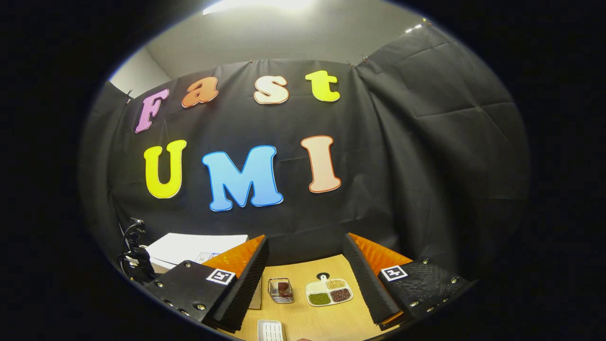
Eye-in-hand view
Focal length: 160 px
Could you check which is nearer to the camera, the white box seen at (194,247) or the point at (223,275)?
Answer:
the point at (223,275)
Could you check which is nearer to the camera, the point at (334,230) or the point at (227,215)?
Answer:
the point at (227,215)
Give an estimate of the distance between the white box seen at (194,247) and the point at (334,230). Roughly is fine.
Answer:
63cm
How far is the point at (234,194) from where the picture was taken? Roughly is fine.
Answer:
63cm
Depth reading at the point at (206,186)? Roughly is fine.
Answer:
59cm
